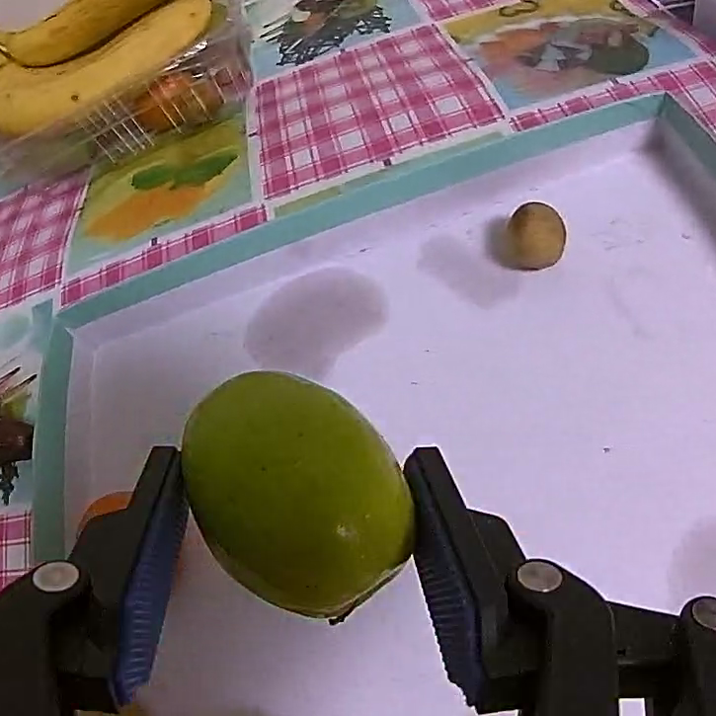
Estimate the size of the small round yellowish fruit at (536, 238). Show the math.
Actual size ≈ 2.5 cm
Opposite edges: (536, 201), (536, 271)
Apparent size = 271 - 201 = 70 px
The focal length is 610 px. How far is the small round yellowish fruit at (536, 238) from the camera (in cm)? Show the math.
Depth = focal length * actual size / apparent size = 610 * 2.5 / 70 = 21.8 cm
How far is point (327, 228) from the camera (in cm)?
24.9
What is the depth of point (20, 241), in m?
0.362
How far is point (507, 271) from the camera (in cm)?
22.5
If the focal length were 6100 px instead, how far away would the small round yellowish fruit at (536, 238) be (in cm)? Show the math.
Depth = focal length * actual size / apparent size = 6100 * 2.5 / 70 = 217.9 cm
